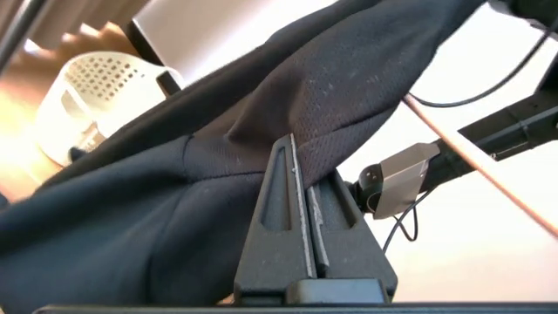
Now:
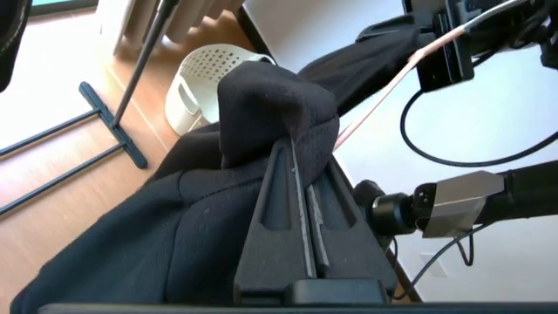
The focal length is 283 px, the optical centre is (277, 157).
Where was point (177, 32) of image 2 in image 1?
[47, 37]
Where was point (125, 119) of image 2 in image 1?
out of view
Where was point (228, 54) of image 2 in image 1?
[124, 65]
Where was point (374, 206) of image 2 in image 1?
hidden
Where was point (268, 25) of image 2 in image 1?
[163, 43]
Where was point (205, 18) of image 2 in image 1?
[84, 26]
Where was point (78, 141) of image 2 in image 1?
out of view
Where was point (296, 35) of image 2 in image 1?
[196, 54]
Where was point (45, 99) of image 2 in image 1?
out of view
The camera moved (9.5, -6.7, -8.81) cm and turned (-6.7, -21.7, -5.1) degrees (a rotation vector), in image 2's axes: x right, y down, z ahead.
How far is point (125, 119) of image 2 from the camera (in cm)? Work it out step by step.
Match in image 1: out of view, so can't triangulate
Depth ≈ 123.1 cm
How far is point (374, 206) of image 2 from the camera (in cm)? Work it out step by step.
Match in image 1: hidden, so can't triangulate
Depth ≈ 61.4 cm
